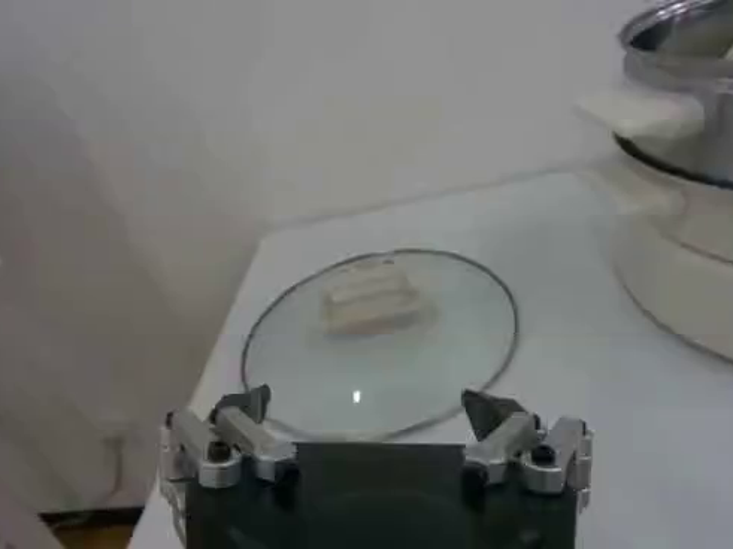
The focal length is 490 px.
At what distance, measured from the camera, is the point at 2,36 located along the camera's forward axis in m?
0.65

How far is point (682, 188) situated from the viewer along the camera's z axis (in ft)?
1.09

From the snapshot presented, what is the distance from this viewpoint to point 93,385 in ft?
3.41

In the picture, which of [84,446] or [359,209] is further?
[84,446]

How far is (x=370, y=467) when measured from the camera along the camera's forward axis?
129mm

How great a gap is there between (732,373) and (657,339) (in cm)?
5.5

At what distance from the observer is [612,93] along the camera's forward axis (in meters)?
0.35

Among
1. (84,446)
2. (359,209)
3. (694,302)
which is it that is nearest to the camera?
(694,302)

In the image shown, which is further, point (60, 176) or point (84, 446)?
point (84, 446)

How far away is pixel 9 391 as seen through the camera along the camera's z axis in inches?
42.34

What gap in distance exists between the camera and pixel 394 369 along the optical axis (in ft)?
1.50

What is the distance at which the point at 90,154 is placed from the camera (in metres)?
0.74

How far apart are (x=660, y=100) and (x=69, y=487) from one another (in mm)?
1534

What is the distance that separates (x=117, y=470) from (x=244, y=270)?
759 millimetres

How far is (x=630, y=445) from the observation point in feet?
1.13

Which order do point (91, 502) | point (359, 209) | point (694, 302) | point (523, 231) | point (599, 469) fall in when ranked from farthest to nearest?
point (91, 502)
point (359, 209)
point (523, 231)
point (694, 302)
point (599, 469)

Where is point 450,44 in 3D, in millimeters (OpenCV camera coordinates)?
(104, -288, 618)

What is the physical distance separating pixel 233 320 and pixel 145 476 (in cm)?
86.6

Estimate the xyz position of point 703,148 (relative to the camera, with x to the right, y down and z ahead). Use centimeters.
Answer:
(20.6, -7.7, 30.9)

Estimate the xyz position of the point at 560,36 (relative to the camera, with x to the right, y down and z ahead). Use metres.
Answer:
(0.235, -0.289, 0.606)

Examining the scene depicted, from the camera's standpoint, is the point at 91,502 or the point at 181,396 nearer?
the point at 181,396

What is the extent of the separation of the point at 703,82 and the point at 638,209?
86 millimetres

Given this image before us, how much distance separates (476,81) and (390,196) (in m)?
0.20
